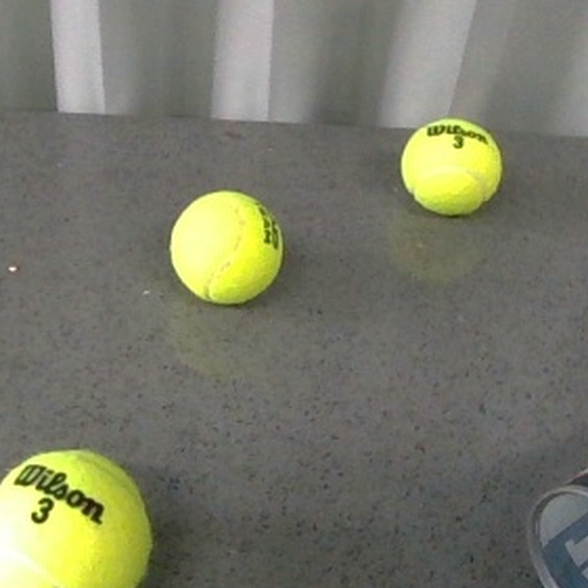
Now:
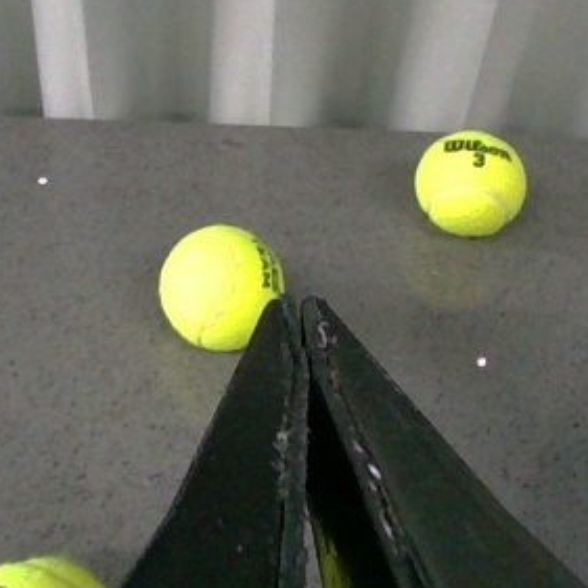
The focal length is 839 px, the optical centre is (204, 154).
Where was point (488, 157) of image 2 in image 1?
[467, 140]
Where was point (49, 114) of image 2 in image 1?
[63, 108]
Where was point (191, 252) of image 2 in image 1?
[199, 212]
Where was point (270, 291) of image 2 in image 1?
[271, 248]
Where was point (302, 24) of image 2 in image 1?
[297, 25]
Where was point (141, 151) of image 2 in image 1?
[149, 142]
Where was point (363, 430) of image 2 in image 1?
on the gripper
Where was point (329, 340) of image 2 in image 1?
on the gripper
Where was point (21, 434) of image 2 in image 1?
[46, 371]
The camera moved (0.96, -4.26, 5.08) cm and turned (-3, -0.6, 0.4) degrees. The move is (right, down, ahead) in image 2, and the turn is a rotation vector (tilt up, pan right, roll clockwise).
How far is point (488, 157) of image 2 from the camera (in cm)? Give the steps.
Same point in image 1: (467, 140)
Lens distortion: small
With the camera's turn undone = (467, 140) rotated by (3, 0.6, -0.4) degrees = (477, 94)
Parallax in y = 94 - 157 = -63 px
Pixels from centre = 94 - 154 = -60 px
Depth = (focal length * move down - pixels from centre * move ahead) / parallax = (839 * (-4.26) - (-60) * 5.08) / (-63) = (-3574.14 - (-304.8)) / (-63) = -3269.34 / (-63) = 51.9 cm
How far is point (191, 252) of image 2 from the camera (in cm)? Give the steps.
Same point in image 1: (199, 212)
Lens distortion: small
With the camera's turn undone = (199, 212) rotated by (3, 0.6, -0.4) degrees = (208, 168)
Parallax in y = 168 - 252 = -84 px
Pixels from centre = 168 - 154 = 14 px
Depth = (focal length * move down - pixels from centre * move ahead) / parallax = (839 * (-4.26) - 14 * 5.08) / (-84) = (-3574.14 - 71.12) / (-84) = -3645.26 / (-84) = 43.4 cm
